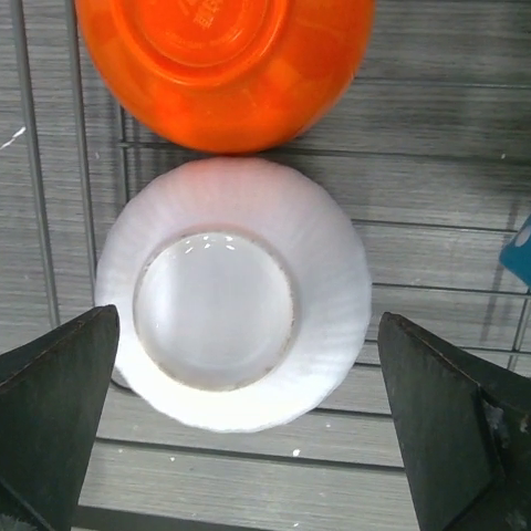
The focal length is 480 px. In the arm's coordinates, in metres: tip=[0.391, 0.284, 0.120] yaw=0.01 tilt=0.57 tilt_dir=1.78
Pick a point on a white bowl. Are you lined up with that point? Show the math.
White bowl: at (236, 279)
Spot straight below the gripper: (247, 310)
Error right in the image ≈ -0.004 m
Error up in the image ≈ 0.010 m
Image right, in the arm's axes = (cos(yaw), sin(yaw)) = (cos(0.01), sin(0.01)) = (1.000, 0.010)
Image up, in the arm's axes = (-sin(yaw), cos(yaw)) = (-0.010, 1.000)
Move = error right · image right + error up · image up = -0.004 · (1.000, 0.010) + 0.010 · (-0.010, 1.000) = (-0.004, 0.010) m
Goal = tip + move = (0.391, 0.284) + (-0.004, 0.010) = (0.387, 0.294) m
Length of the move = √((-0.004)² + 0.010²) = 0.011 m
Lined up (within 0.02 m)? 0.011 < 0.02, so yes
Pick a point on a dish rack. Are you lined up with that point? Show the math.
Dish rack: at (455, 135)
Spot straight below the gripper: (247, 310)
Error right in the image ≈ 0.084 m
Error up in the image ≈ 0.051 m
Image right, in the arm's axes = (cos(yaw), sin(yaw)) = (cos(0.01), sin(0.01)) = (1.000, 0.010)
Image up, in the arm's axes = (-sin(yaw), cos(yaw)) = (-0.010, 1.000)
Move = error right · image right + error up · image up = 0.084 · (1.000, 0.010) + 0.051 · (-0.010, 1.000) = (0.083, 0.052) m
Goal = tip + move = (0.391, 0.284) + (0.083, 0.052) = (0.474, 0.336) m
Length of the move = √(0.083² + 0.052²) = 0.098 m
Lined up (within 0.02 m)? 0.098 ≥ 0.02, so no
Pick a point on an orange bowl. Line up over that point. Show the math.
Orange bowl: at (226, 71)
Spot straight below the gripper: (247, 310)
Error right in the image ≈ -0.008 m
Error up in the image ≈ 0.074 m
Image right, in the arm's axes = (cos(yaw), sin(yaw)) = (cos(0.01), sin(0.01)) = (1.000, 0.010)
Image up, in the arm's axes = (-sin(yaw), cos(yaw)) = (-0.010, 1.000)
Move = error right · image right + error up · image up = -0.008 · (1.000, 0.010) + 0.074 · (-0.010, 1.000) = (-0.009, 0.074) m
Goal = tip + move = (0.391, 0.284) + (-0.009, 0.074) = (0.382, 0.358) m
Length of the move = √((-0.009)² + 0.074²) = 0.075 m
Lined up already (within 0.02 m)? 0.075 ≥ 0.02, so no
